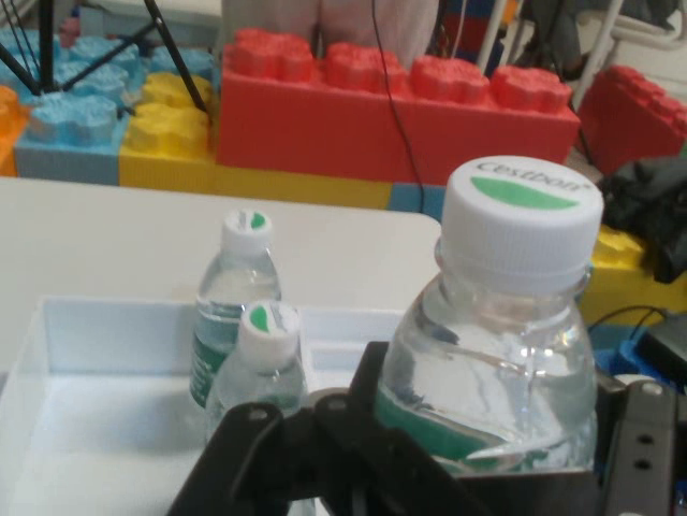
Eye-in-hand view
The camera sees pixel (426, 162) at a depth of 43.6 inches.
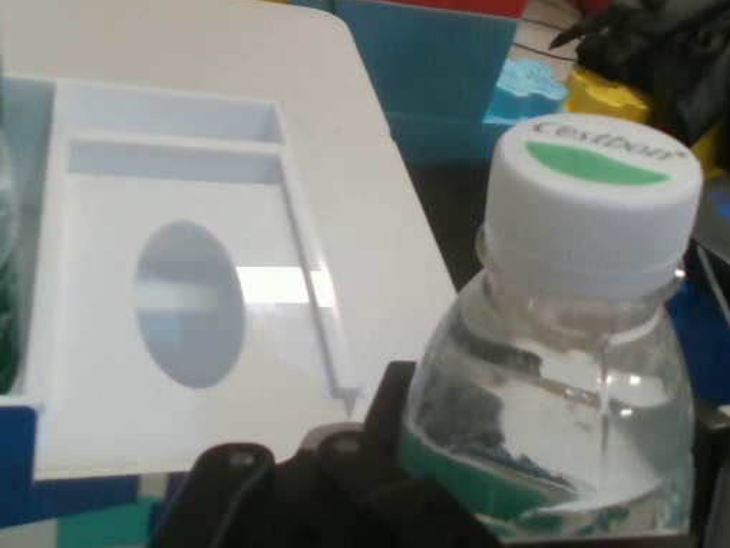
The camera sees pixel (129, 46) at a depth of 23.7 inches.
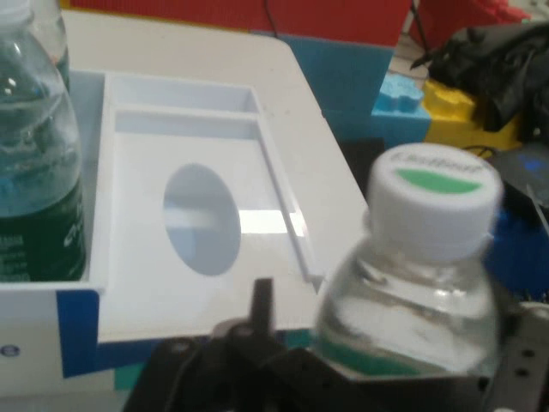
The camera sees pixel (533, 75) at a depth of 45.9 inches.
